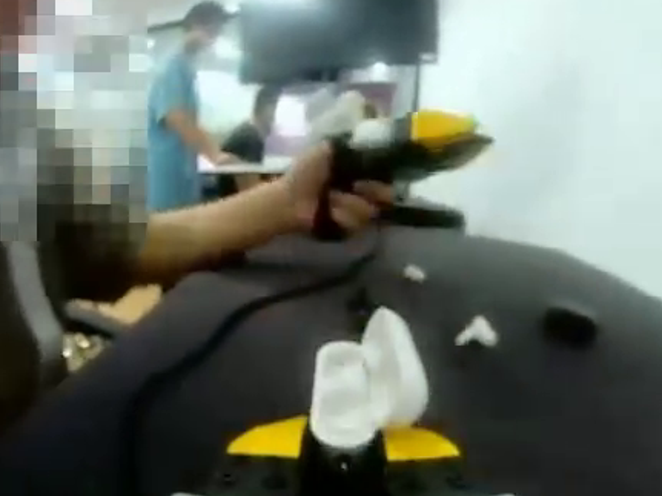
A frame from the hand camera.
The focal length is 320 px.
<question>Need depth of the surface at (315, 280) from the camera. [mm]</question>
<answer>324mm, roughly.</answer>
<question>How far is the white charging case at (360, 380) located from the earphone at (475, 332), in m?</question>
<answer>Straight line: 0.138m.</answer>
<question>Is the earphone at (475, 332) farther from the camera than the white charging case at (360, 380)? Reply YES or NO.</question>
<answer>YES</answer>
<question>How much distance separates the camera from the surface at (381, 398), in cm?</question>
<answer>About 9.4cm.</answer>
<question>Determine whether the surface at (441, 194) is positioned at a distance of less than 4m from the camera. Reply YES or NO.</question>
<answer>YES</answer>
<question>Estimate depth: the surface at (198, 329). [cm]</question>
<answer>Roughly 20.3cm from the viewpoint.</answer>
